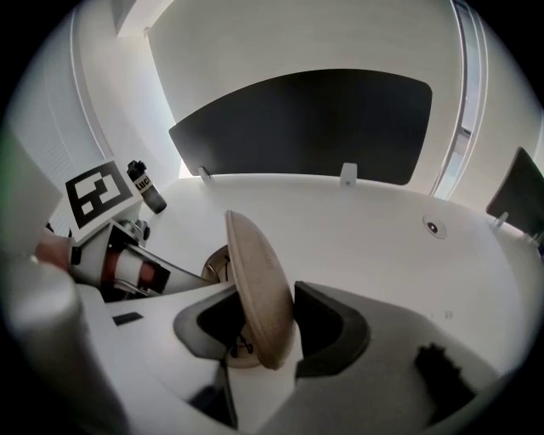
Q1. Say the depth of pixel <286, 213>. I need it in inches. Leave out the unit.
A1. 10.9

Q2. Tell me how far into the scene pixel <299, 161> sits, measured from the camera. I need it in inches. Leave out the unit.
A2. 12.4

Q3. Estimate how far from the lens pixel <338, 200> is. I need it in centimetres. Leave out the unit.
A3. 27.1

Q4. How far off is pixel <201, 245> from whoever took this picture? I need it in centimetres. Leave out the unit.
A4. 26.1

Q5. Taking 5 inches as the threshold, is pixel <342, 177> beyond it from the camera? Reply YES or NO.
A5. YES

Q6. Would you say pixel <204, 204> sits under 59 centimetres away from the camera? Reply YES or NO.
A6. YES

